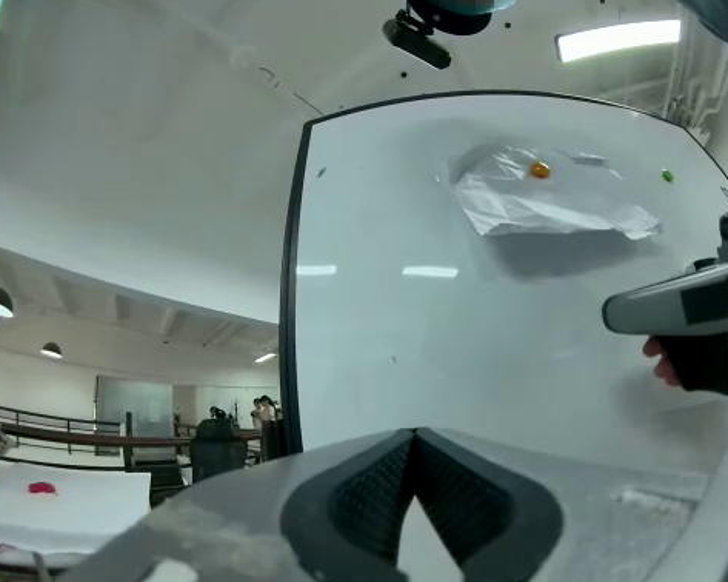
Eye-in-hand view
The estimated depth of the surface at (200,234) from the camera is 2273 mm.
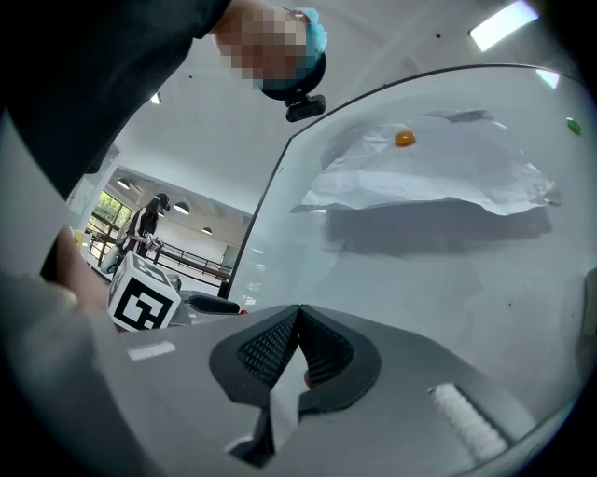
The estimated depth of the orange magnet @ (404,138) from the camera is 152 mm.
